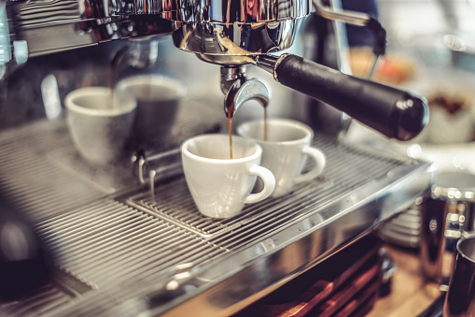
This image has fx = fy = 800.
Operator: Jaw opening for the portafilter spout?
1: 8 mm 2: 45 mm 3: 14 mm 4: 25 mm
Robot: 2
Operator: How much jaw opening does the white espresso cup @ (x=224, y=174) require?
1: 36 mm 2: 71 mm
Robot: 2
Operator: Figure out the length of the black rubber grip.
1: 115 mm 2: 77 mm 3: 52 mm
Robot: 1
